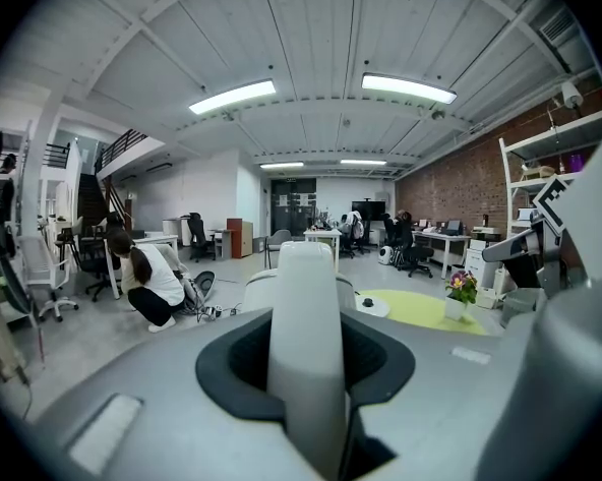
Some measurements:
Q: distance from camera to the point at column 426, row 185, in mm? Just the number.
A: 3130
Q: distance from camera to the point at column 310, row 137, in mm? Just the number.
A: 2996
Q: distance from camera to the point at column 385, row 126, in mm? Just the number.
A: 2296
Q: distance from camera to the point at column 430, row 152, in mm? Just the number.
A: 2838
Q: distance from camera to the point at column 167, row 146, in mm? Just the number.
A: 2320
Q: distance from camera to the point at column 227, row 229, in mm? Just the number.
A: 3439
